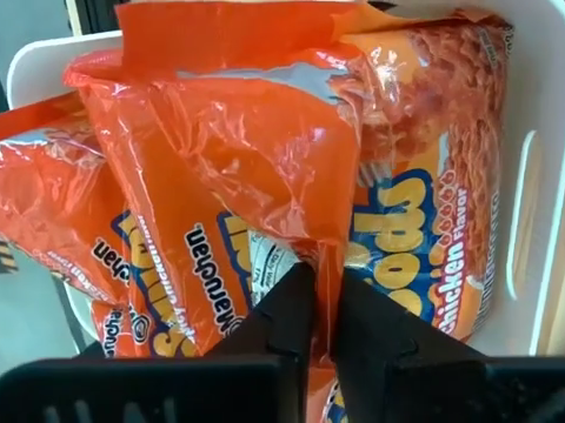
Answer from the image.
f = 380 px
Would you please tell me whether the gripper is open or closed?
Closed, pinching a packet's wrapper
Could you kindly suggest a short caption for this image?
A black gripper grasps an orange noodle packet from a white bin.
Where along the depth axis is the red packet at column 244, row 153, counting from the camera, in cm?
approximately 9.1cm
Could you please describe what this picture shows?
A black gripper is reaching into a white container filled with shiny orange Maruchan noodle packets, at least one of which is labelled chicken flavor.
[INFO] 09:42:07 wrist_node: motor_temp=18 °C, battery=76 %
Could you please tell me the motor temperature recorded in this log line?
The recorded motor temperature is 18 °C.
